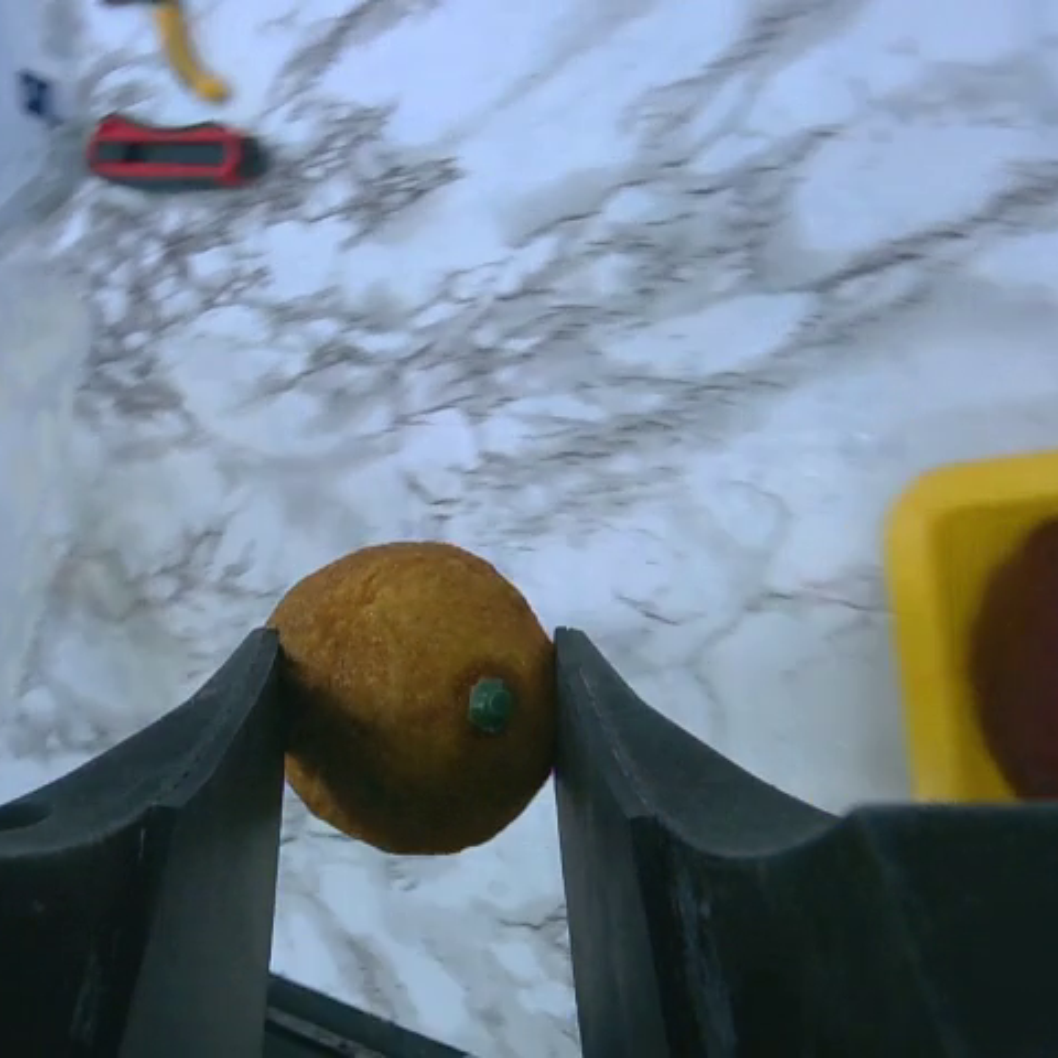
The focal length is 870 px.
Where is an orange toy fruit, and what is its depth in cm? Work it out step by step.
Location: (413, 750)
Endpoints: (399, 542), (436, 853)
Span in the image = √((436 - 399)² + (853 - 542)²) = 313 px
Physical span ≈ 4.7 cm
Distance = focal length · physical span / span in the image = 870 · 4.7 / 313 = 13.1 cm
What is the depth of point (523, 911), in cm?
34.6
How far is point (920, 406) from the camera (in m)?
0.268
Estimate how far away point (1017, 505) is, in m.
0.204
